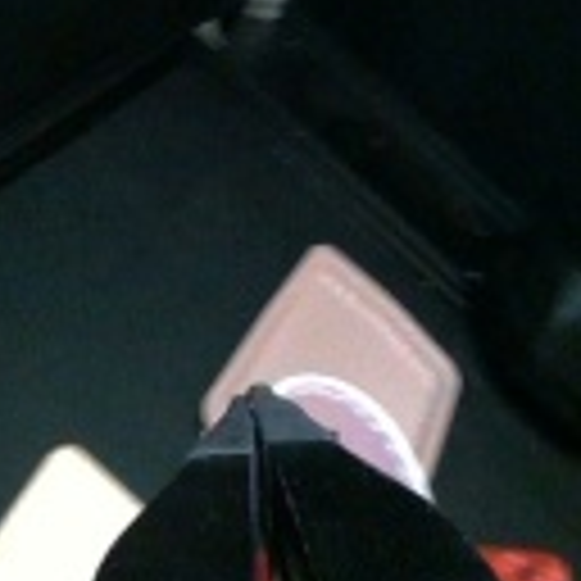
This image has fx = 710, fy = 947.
What distance separates the flat pink tray at 383,333 from the camera? -> Approx. 59.3 cm.
If you measured straight from point 215,519 to point 274,306 with a ruler, what would you get? -> Approx. 45.2 cm.
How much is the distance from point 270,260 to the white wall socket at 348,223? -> This photo doesn't show any white wall socket.
